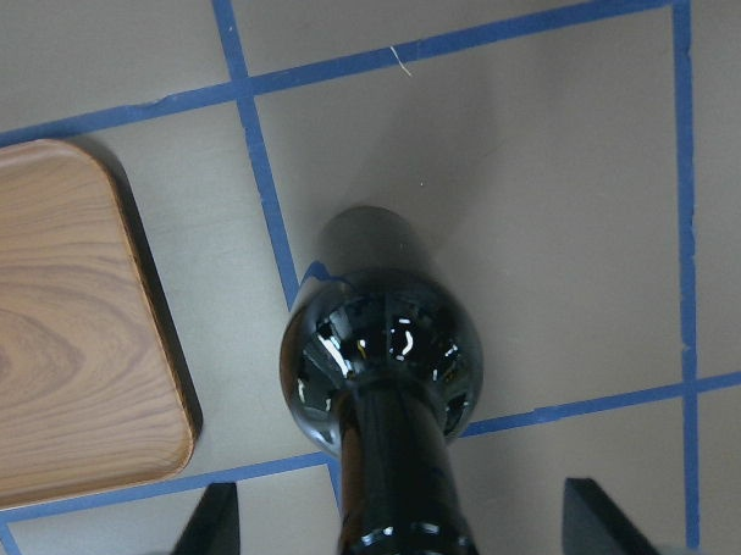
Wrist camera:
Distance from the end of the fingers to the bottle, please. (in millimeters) 38 mm
